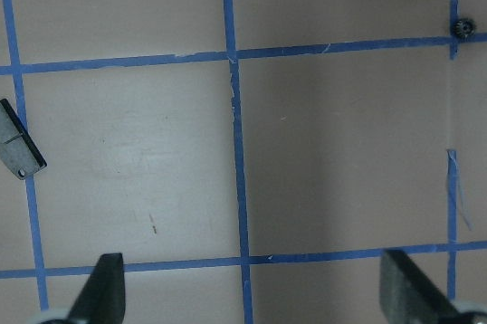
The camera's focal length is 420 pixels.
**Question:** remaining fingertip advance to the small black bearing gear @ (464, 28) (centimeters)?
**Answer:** About 31.1 cm

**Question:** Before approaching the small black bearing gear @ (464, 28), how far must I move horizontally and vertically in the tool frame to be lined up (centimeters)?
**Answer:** Right: 25.4 cm; up: 11.1 cm

